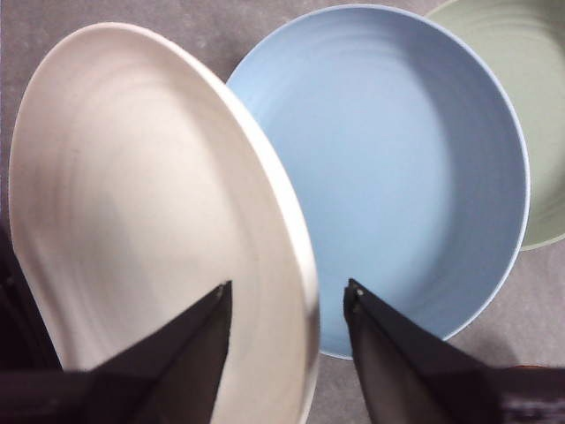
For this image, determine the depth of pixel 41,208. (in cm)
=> 22.9
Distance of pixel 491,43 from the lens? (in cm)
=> 31.6
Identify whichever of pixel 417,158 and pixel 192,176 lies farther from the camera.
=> pixel 417,158
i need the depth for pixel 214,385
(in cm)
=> 11.0
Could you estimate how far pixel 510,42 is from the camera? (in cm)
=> 31.0
